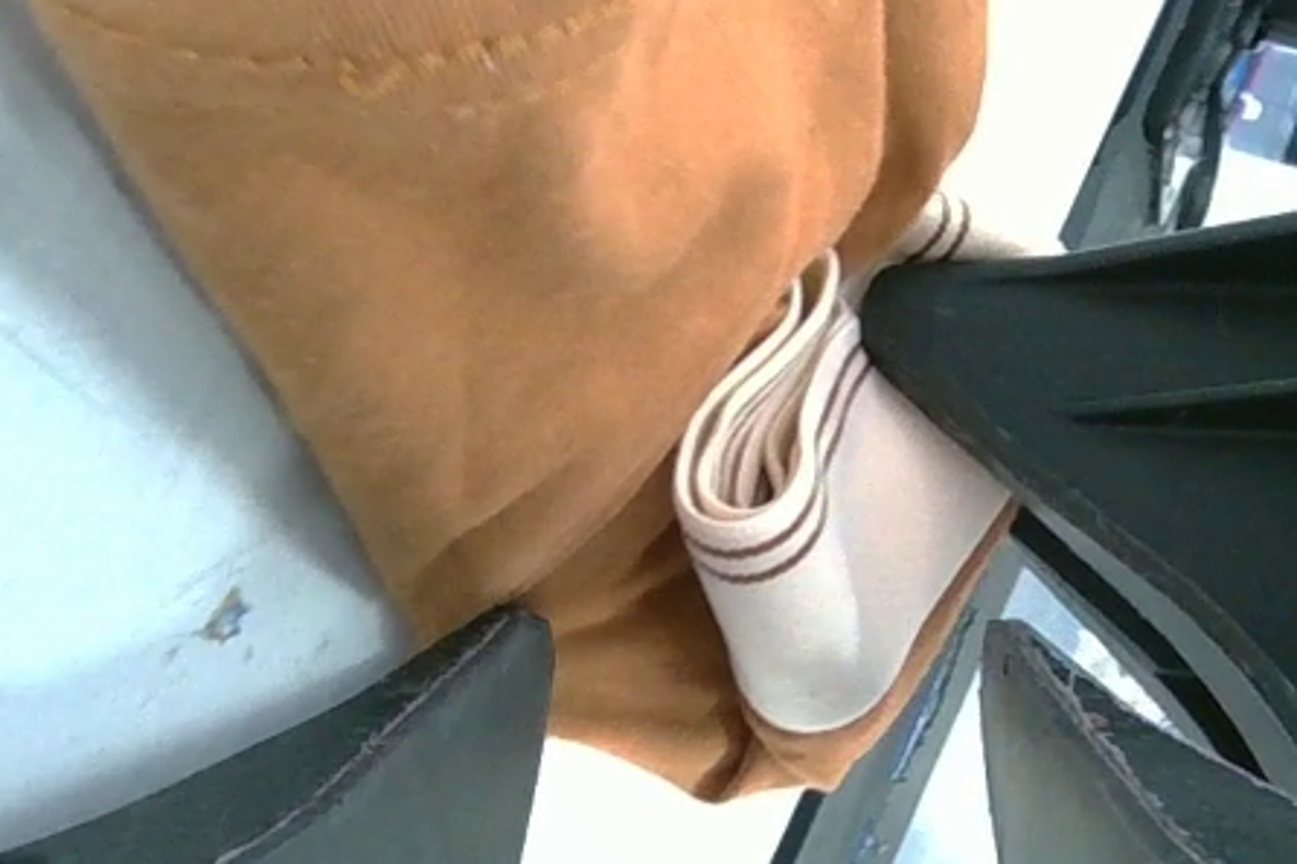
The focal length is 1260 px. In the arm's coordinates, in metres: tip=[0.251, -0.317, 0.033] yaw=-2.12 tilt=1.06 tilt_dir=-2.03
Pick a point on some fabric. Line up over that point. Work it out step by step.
Fabric: pixel (516, 45)
Spot straight below the gripper: (625, 580)
Offset right in the image ≈ -0.014 m
Offset up in the image ≈ 0.078 m
Image right, in the arm's axes = (cos(yaw), sin(yaw)) = (cos(-2.12), sin(-2.12)) = (-0.522, -0.853)
Image up, in the arm's axes = (-sin(yaw), cos(yaw)) = (0.853, -0.522)
Move = offset right × image right + offset up × image up = -0.014 × (-0.522, -0.853) + 0.078 × (0.853, -0.522) = (0.074, -0.029) m
New position = tip + move = (0.251, -0.317) + (0.074, -0.029) = (0.325, -0.346) m
Distance to move = √(0.074² + (-0.029)²) = 0.079 m
Lined up before the move (within 0.02 m)? 0.079 ≥ 0.02, so no
